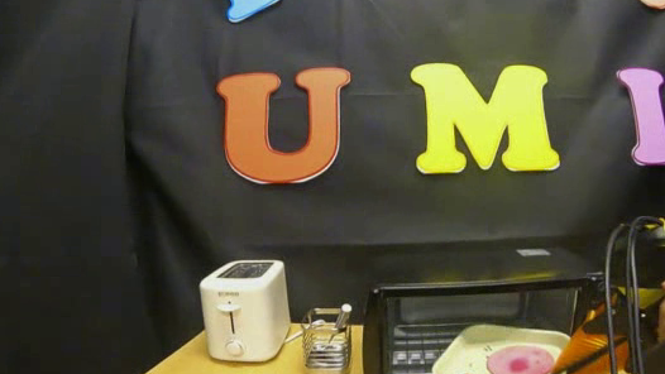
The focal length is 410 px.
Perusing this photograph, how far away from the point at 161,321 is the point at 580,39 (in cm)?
130.5

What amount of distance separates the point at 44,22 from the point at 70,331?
73.4cm

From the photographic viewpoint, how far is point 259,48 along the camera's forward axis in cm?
90.8

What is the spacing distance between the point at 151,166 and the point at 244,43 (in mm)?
395

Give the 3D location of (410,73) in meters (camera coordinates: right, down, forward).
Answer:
(0.172, -0.293, 0.872)

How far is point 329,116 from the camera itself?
2.875 ft

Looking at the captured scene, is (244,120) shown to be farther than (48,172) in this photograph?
Yes

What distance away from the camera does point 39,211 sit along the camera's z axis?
2.080 ft

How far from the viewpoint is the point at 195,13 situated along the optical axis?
0.91 meters

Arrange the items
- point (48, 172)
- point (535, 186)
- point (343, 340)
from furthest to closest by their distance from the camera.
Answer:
point (535, 186) > point (48, 172) > point (343, 340)

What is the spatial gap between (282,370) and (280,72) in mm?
712

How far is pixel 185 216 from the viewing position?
88.1 cm

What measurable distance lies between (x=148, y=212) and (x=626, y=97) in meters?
1.19

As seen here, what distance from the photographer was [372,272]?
0.84 metres

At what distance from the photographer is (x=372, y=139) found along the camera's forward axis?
86.3cm

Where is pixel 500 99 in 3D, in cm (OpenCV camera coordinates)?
(37.1, -23.0, 83.3)

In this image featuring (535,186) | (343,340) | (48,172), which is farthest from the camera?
(535,186)

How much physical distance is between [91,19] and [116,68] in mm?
157

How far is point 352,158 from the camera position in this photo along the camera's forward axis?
2.833ft

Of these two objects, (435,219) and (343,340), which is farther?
(435,219)

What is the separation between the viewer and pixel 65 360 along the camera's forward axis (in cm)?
63.0

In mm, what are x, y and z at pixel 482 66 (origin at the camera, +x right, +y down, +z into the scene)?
(342, -325, 858)
